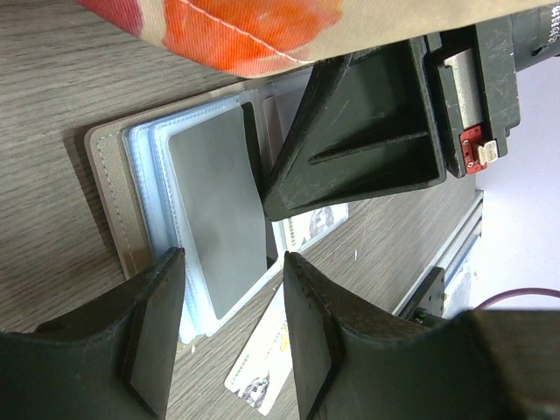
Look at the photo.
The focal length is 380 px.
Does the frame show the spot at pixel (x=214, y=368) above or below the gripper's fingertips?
Below
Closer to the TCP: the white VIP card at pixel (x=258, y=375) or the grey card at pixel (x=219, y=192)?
The grey card
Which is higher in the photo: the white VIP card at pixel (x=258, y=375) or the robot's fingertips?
The robot's fingertips
